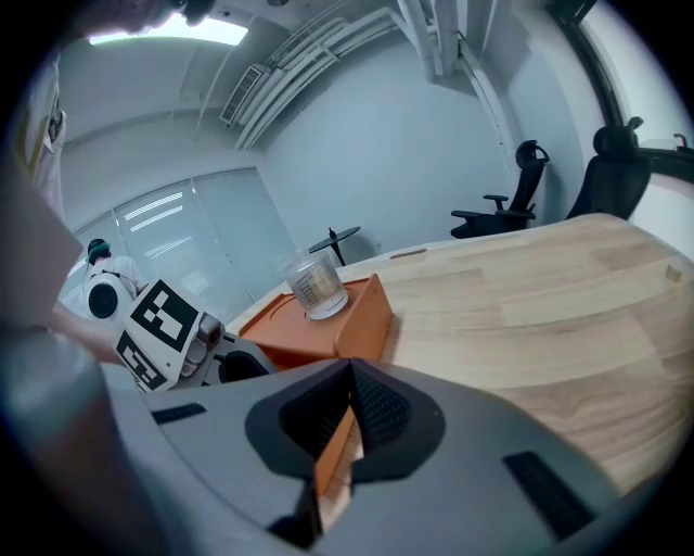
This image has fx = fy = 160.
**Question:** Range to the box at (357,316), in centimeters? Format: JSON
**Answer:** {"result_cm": 17.8}

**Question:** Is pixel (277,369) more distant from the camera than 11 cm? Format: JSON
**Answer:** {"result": true}

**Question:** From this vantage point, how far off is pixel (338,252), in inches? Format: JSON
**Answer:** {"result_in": 83.3}

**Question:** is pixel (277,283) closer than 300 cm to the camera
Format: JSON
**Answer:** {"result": true}

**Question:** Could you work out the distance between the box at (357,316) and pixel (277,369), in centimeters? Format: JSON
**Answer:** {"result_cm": 13.3}

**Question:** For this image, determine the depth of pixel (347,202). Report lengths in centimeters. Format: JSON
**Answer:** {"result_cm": 212.9}

